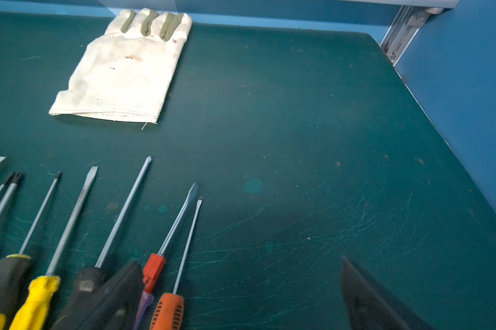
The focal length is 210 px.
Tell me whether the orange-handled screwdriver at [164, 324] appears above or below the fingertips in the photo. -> below
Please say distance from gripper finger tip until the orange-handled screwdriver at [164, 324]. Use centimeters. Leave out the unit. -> 7.9
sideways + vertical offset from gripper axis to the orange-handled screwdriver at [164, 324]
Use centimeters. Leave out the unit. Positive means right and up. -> (-5.1, -5.9)
